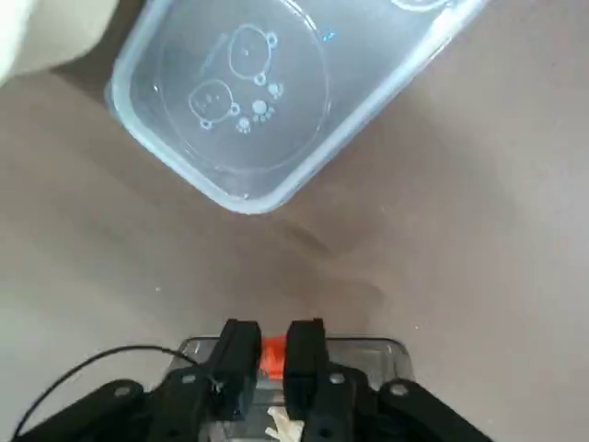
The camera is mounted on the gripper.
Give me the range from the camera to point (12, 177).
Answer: roughly 227 millimeters
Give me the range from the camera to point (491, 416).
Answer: roughly 294 millimeters
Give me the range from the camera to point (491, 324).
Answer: roughly 245 millimeters
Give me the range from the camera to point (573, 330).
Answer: roughly 240 millimeters
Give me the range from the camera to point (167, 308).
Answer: roughly 271 millimeters
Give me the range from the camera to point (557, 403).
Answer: roughly 278 millimeters
